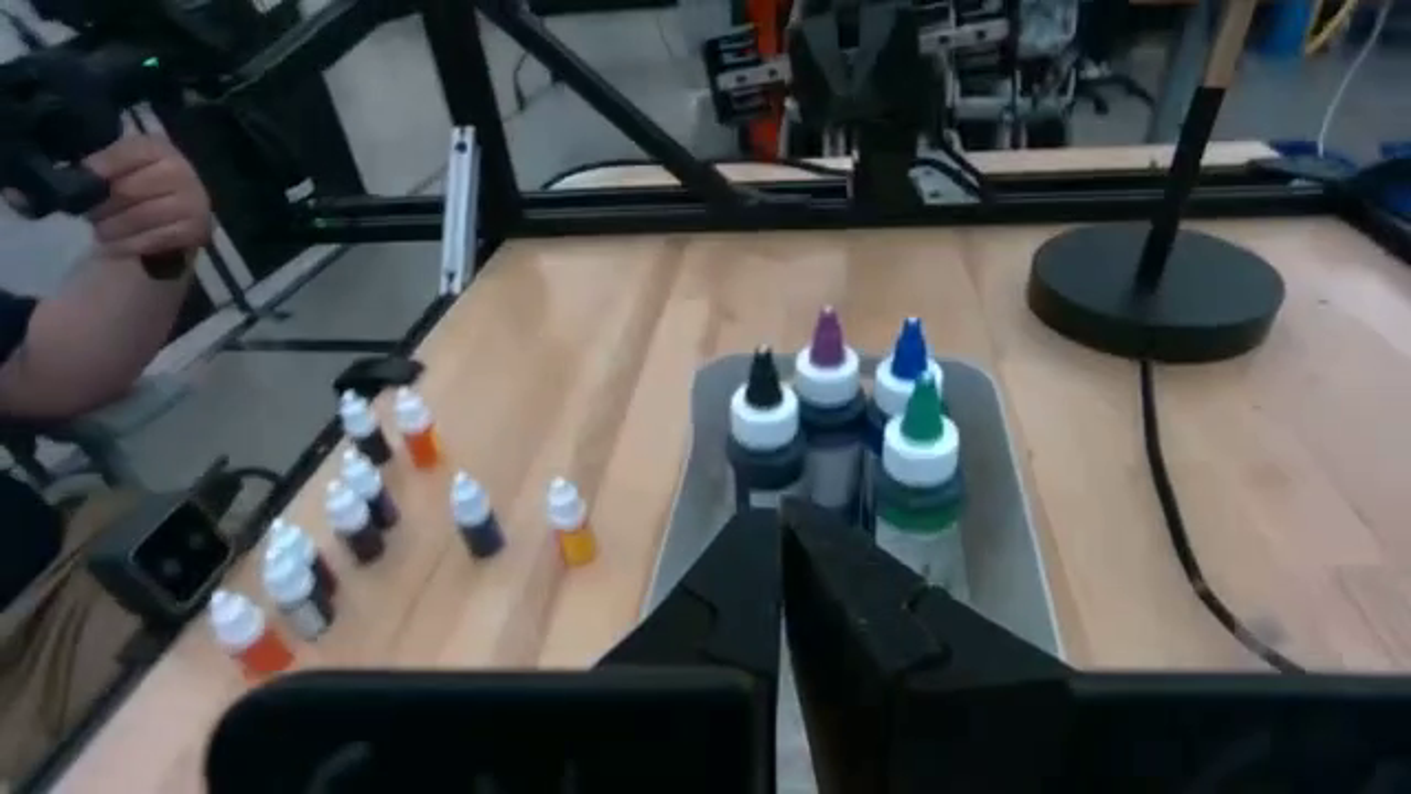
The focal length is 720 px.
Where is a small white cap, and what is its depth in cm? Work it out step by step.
Position in the image: (918, 464)
Edges: (882, 452), (957, 452)
Span in pixels = 957 − 882 = 75 px
Actual span ≈ 2.7 cm
Distance from the camera = focal length × actual span / span in pixels = 720 × 2.7 / 75 = 25.9 cm
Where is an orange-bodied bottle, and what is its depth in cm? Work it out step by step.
Position in the image: (413, 417)
Edges: (406, 389), (427, 468)
Span in pixels = √((427 − 406)² + (468 − 389)²) = 82 px
Actual span ≈ 4.9 cm
Distance from the camera = focal length × actual span / span in pixels = 720 × 4.9 / 82 = 43.0 cm
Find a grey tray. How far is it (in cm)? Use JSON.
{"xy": [1010, 598], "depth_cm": 25.8}
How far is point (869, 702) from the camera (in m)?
0.06
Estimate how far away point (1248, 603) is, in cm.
30.8
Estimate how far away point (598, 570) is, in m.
0.36
